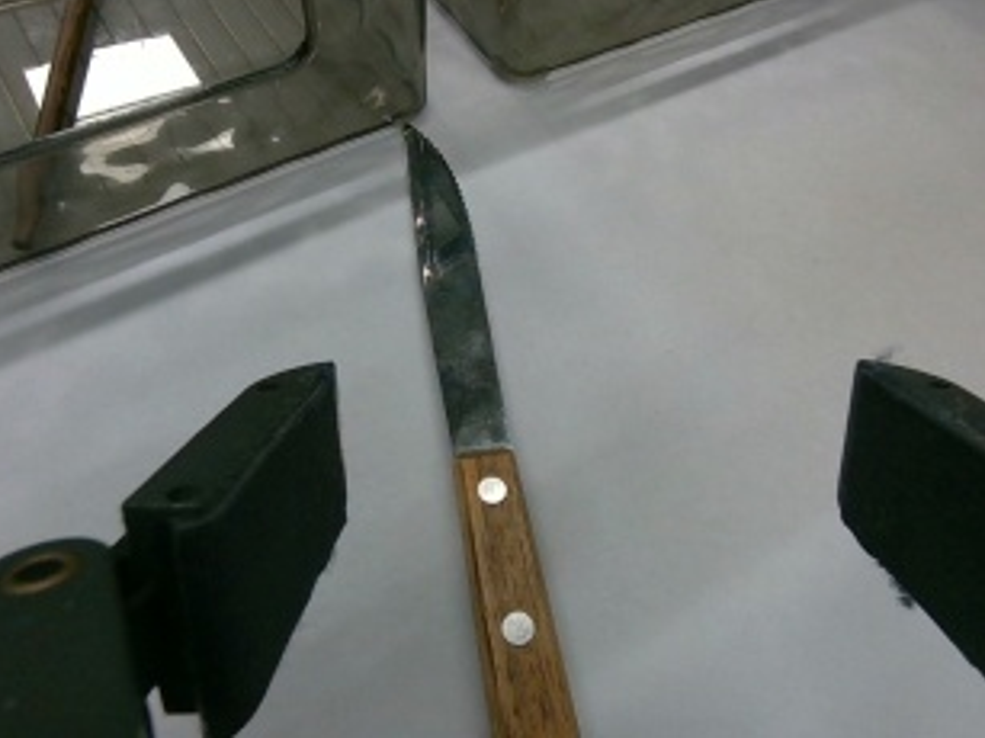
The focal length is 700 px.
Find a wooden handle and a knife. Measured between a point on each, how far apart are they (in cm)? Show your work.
Wooden handle: pixel (518, 633), depth ≈ 12.7 cm
Knife: pixel (508, 572), depth ≈ 13.4 cm
Difference across the image ≈ 0.9 cm
Depth difference = 13.4 − 12.7 = 0.7 cm
Straight-line distance = √(difference across the image² + depth difference²) = √(0.9² + 0.7²) = 1.1 cm
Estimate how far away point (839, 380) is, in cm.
17.6
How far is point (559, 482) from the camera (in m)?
0.155
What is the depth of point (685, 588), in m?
0.146
